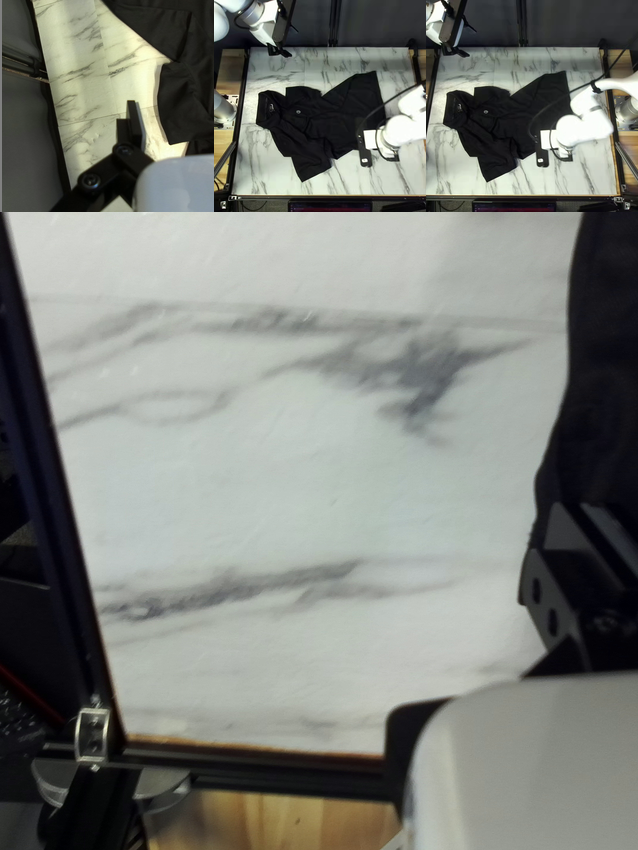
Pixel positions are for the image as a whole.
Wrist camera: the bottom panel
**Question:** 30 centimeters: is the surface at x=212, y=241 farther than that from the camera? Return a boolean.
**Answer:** false

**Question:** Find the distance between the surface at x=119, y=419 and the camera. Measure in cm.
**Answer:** The depth is 27.3 centimeters.

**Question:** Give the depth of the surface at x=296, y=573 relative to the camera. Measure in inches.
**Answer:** I'd estimate 12.4 inches.

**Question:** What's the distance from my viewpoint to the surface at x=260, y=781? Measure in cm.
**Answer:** Approximately 40.2 centimeters.

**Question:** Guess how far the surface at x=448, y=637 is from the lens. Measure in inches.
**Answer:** 13.1 inches, roughly.

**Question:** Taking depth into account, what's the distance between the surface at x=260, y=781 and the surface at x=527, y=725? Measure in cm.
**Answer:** They're about 36.2 centimeters apart.

